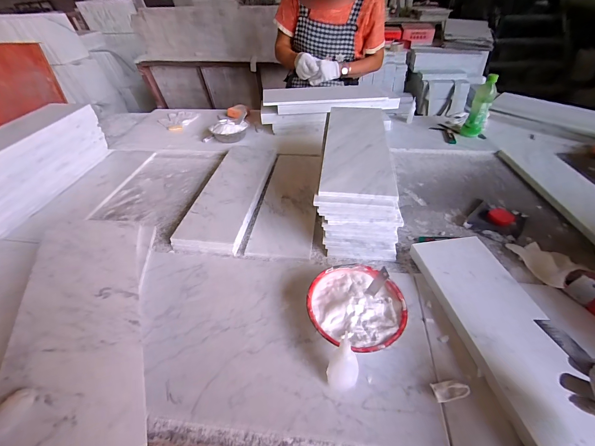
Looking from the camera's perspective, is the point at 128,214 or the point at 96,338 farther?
the point at 128,214

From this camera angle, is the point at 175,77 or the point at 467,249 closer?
the point at 467,249

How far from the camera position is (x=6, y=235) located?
2.384 ft

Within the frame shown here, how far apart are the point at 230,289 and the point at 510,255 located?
0.622m

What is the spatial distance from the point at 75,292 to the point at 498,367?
2.222 feet

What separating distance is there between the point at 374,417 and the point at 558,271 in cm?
47.4

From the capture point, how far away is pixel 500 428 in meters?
0.401

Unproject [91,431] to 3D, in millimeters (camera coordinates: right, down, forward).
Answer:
(-239, 242, 325)

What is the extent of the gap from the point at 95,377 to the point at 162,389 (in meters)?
0.105

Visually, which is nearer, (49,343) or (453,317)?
(49,343)

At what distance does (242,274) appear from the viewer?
1.970 ft

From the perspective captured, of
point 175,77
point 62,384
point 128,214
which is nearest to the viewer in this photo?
point 62,384

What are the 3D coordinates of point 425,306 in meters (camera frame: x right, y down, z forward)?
(0.244, 0.159, 0.533)

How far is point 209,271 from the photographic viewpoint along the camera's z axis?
0.603 metres

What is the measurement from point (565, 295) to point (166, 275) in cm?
80.0

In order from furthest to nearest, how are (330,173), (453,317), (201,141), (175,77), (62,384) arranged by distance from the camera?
1. (175,77)
2. (201,141)
3. (330,173)
4. (453,317)
5. (62,384)

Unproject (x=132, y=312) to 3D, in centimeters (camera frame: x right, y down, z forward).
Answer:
(-27.4, 14.8, 46.4)

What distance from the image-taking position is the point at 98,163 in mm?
999

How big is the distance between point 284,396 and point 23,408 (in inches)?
12.39

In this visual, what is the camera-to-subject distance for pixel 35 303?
425mm

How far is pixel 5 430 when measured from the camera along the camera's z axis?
29.4 centimetres

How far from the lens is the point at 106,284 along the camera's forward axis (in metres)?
0.489

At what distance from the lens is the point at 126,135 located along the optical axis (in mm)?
1174
